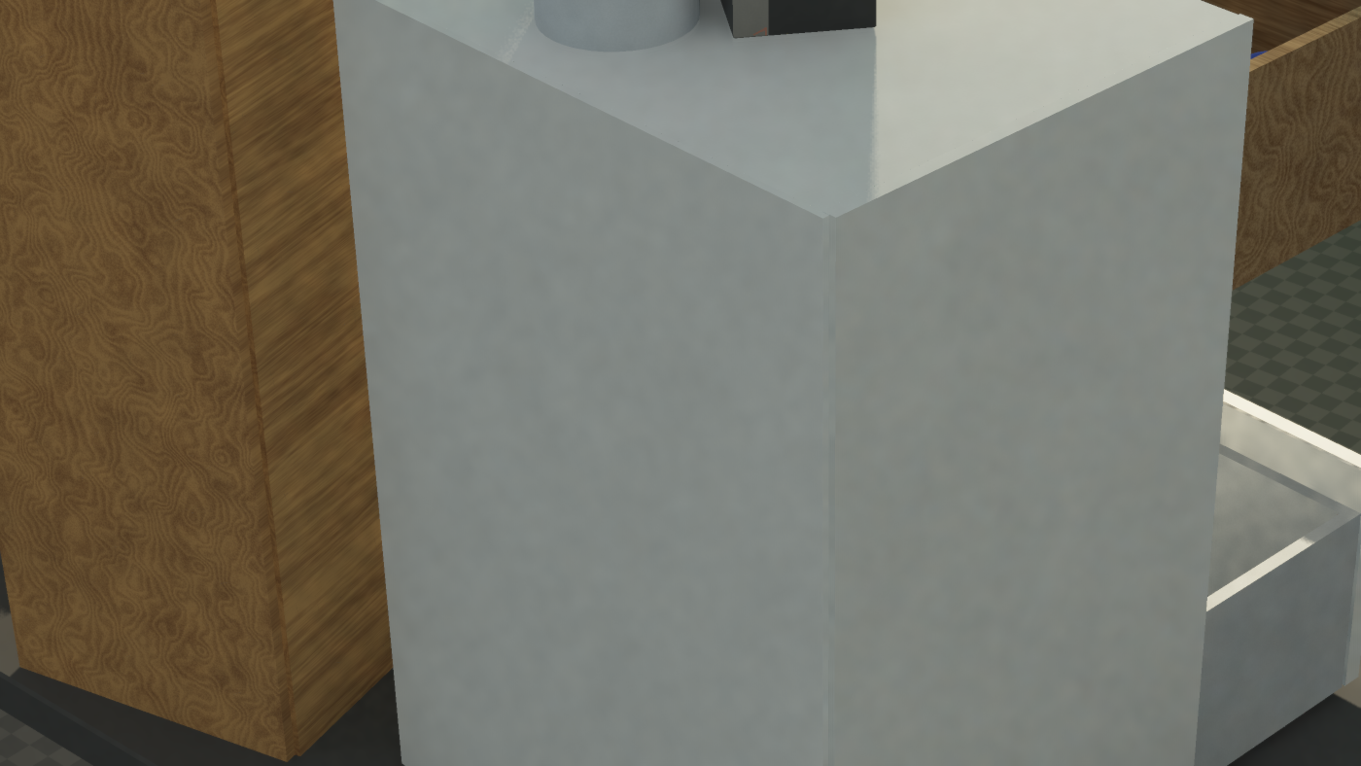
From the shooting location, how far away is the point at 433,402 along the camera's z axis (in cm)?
154.9

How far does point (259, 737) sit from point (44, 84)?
39.3cm

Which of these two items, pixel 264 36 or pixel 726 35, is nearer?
pixel 726 35

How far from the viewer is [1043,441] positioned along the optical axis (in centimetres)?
142.5

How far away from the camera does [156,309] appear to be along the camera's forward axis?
1.601 meters

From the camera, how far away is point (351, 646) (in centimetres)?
174.9

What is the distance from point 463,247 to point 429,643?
266mm

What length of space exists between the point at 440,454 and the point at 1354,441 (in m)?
1.763

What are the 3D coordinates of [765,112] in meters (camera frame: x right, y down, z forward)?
(0.037, -0.117, 1.343)

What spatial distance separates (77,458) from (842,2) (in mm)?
536

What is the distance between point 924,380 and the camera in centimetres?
134.4

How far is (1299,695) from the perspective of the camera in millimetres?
1716

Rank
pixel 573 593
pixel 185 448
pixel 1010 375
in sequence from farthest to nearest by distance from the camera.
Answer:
pixel 185 448 → pixel 573 593 → pixel 1010 375

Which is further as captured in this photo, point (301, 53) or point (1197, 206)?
point (301, 53)

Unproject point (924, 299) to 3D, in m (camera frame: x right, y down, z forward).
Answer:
(0.103, -0.035, 1.322)

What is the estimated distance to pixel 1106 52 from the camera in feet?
4.544

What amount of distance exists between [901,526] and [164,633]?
0.525 meters

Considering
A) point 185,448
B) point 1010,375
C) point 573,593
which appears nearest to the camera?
point 1010,375

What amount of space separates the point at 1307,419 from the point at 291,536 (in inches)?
68.10

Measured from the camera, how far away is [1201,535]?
1552 millimetres

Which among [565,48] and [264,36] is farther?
[264,36]

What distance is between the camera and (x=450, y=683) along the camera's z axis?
1.645 metres

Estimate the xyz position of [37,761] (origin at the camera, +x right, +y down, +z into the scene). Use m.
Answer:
(-0.567, 0.334, 2.746)
